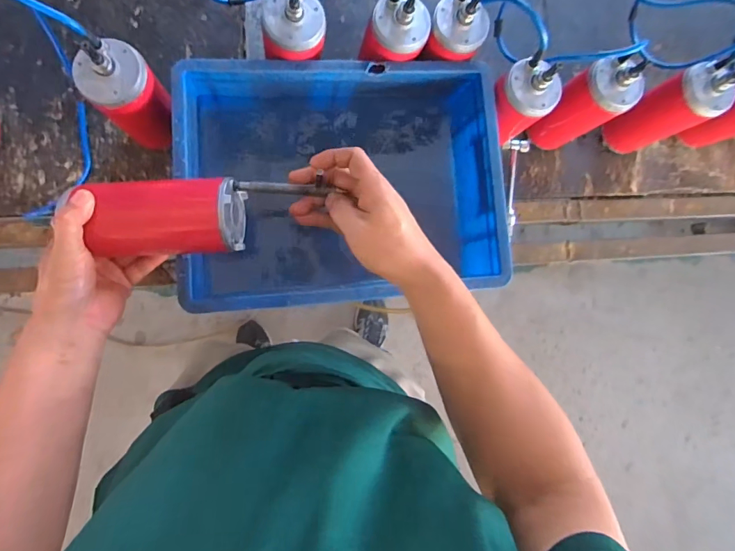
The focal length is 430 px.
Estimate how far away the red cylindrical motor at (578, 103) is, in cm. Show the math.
Edges: (526, 132), (645, 65)
Physical size ≈ 20.2 cm
Size in pixels = √((645 - 526)² + (132 - 65)²) = 137 px
Depth = focal length · physical size / size in pixels = 430 · 20.2 / 137 = 63.4 cm
